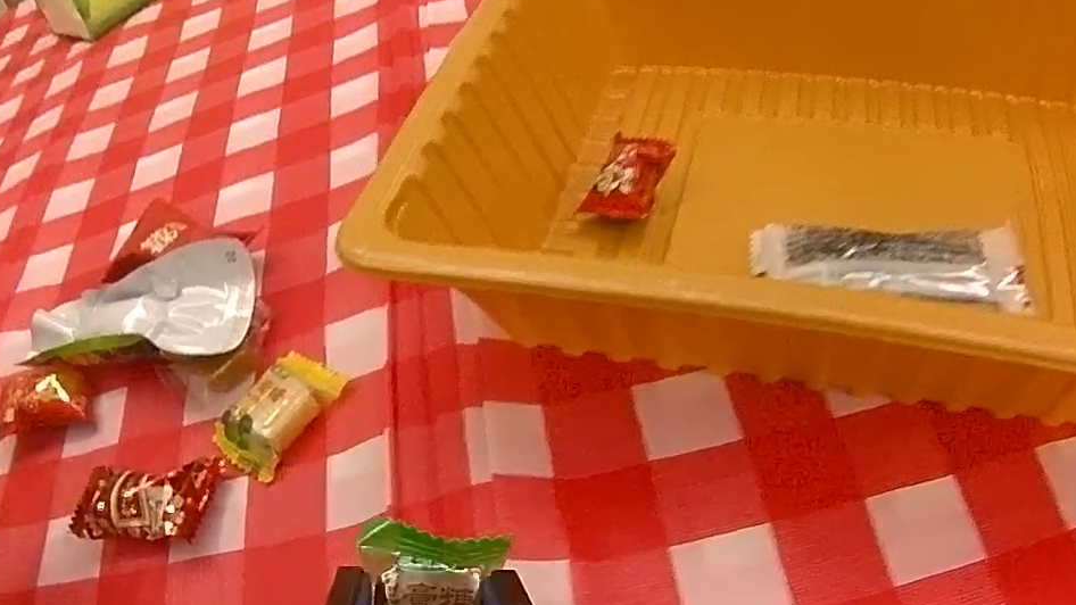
Assuming the lens faces north, is the silver bar packet at (895, 263) east or west of the small red candy at (625, 177)?
a: west b: east

b

Suppose the camera faces due south. Is the silver bar packet at (895, 263) on the east or west side of the silver pouch?
a: east b: west

b

After turning the picture upside down, would the silver pouch end up nearer the top edge than the small red candy at (625, 177)?
a: no b: yes

b

From the viewpoint of someone facing the lens, which side is the silver pouch on when compared to the small red candy at (625, 177), left or right?
a: right b: left

a

Which side edge, right or left, could the yellow-green candy at (275, 414) reach with the shorter sideways trip?
a: right b: left

b

Calling sorted(objects, key=lambda o: o.y) on pixel coordinates with y pointing down, which is last, the silver pouch or the small red candy at (625, 177)?
a: the small red candy b: the silver pouch

b

